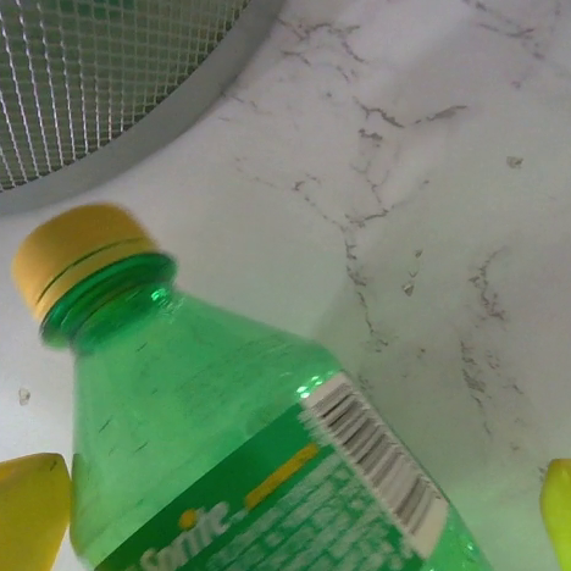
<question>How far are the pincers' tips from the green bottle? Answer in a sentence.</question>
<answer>The gap between the jaw tips and the green bottle is about 26mm.</answer>
